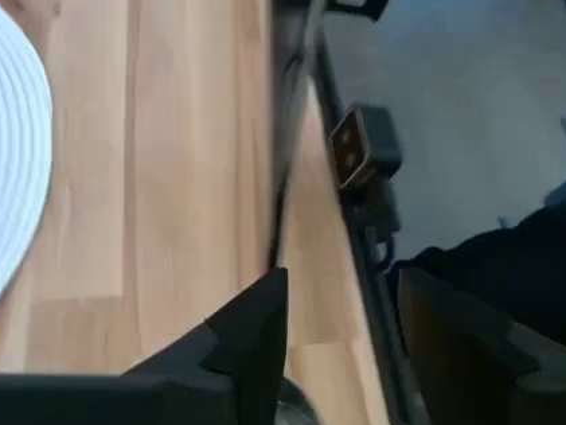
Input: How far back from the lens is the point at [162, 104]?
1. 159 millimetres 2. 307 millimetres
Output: 2. 307 millimetres
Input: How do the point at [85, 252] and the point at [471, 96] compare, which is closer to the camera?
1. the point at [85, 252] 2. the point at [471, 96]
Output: 1. the point at [85, 252]
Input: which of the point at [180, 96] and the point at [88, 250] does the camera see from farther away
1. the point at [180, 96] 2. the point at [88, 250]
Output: 1. the point at [180, 96]
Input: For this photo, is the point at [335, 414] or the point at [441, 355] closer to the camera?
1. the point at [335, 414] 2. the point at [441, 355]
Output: 2. the point at [441, 355]
